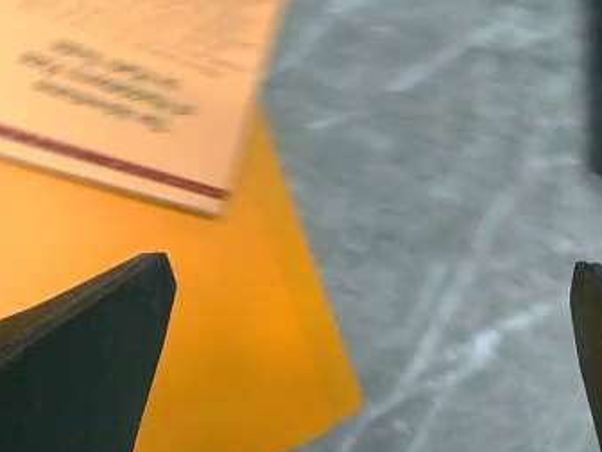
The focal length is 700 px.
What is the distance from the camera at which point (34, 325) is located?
4.27 inches

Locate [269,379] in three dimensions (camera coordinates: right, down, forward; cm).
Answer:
(-1.2, 6.5, 30.7)

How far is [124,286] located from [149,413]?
0.177 meters

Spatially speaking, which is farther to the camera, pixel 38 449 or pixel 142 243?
pixel 142 243

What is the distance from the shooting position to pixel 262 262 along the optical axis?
30.6cm

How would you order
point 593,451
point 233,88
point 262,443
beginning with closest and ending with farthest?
1. point 233,88
2. point 262,443
3. point 593,451

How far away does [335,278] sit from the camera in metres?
0.316

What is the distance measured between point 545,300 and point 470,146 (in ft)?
0.288

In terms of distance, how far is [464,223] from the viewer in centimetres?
33.3

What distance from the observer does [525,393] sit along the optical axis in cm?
34.2

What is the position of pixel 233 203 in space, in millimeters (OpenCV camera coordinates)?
(-27, -10, 302)

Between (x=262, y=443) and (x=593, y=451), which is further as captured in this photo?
(x=593, y=451)

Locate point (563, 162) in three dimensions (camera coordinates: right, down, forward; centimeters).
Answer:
(13.6, -3.3, 34.8)

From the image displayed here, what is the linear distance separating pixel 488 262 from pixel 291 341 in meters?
0.104

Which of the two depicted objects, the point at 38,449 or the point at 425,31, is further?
the point at 425,31

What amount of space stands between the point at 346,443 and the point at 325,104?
0.497 ft

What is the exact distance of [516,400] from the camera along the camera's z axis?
0.340 metres

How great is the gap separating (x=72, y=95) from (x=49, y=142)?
0.019 m

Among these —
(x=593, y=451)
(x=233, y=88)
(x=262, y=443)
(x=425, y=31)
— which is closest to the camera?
(x=233, y=88)

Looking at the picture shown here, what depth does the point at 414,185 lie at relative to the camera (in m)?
0.326

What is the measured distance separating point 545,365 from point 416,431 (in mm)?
76

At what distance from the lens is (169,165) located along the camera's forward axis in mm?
274

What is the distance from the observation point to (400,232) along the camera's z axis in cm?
32.4
